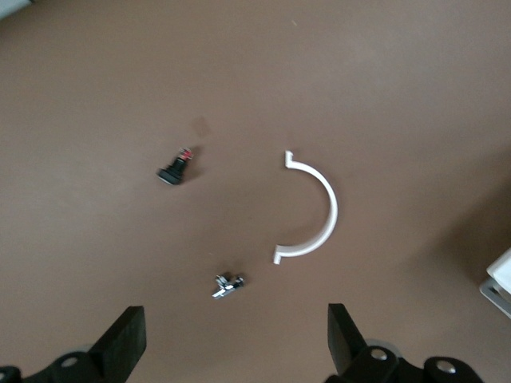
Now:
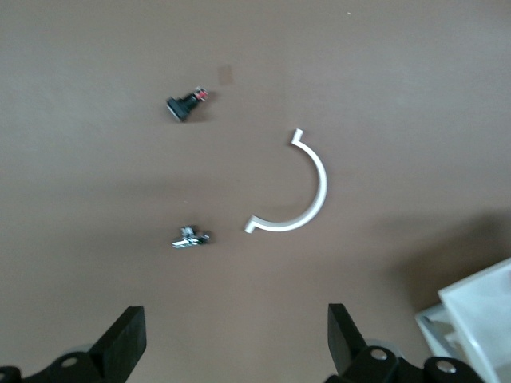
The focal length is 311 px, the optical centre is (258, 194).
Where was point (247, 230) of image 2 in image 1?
[275, 261]
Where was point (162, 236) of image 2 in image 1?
[201, 292]
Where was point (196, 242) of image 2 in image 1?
[232, 288]
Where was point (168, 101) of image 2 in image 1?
[159, 173]
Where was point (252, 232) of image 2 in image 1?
[280, 262]
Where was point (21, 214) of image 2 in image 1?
[76, 312]
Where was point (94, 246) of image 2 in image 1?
[146, 319]
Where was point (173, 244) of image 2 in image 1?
[213, 296]
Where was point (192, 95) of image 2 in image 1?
[178, 158]
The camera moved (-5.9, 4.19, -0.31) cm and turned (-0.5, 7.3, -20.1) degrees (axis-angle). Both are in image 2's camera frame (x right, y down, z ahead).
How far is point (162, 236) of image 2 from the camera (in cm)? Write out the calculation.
Match in image 1: (201, 292)
Lens distortion: small
Corrected for the turn = (201, 292) rotated by (0.5, -7.3, 20.1) degrees = (128, 259)
Disparity in x = 128 − 162 = -34 px
Pixels from centre = 128 − 258 = -130 px
Depth = (focal length × move right − pixels from centre × move ahead) ÷ disparity = (311 × (-5.9) − (-130) × (-0.31)) ÷ (-34) = (-1834.9 − 40.3) ÷ (-34) = -1875.2 ÷ (-34) = 55.2 cm
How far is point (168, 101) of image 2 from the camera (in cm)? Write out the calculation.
Match in image 1: (159, 173)
Lens distortion: small
Corrected for the turn = (159, 173) rotated by (0.5, -7.3, 20.1) degrees = (129, 128)
Disparity in x = 129 − 168 = -39 px
Pixels from centre = 129 − 258 = -129 px
Depth = (focal length × move right − pixels from centre × move ahead) ÷ disparity = (311 × (-5.9) − (-129) × (-0.31)) ÷ (-39) = (-1834.9 − 39.99) ÷ (-39) = -1874.89 ÷ (-39) = 48.1 cm
